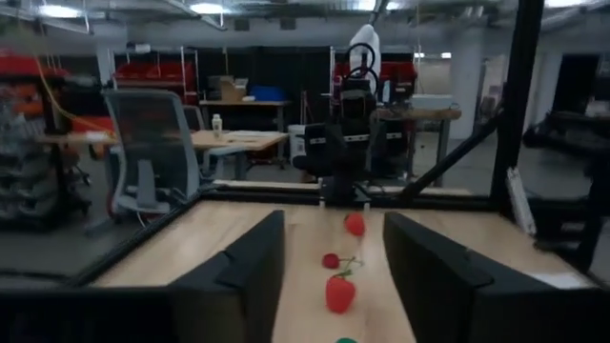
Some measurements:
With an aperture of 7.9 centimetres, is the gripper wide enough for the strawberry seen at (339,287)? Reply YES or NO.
YES
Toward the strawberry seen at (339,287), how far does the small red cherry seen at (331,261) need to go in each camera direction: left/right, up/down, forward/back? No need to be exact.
right by 0 centimetres, down by 1 centimetre, back by 10 centimetres
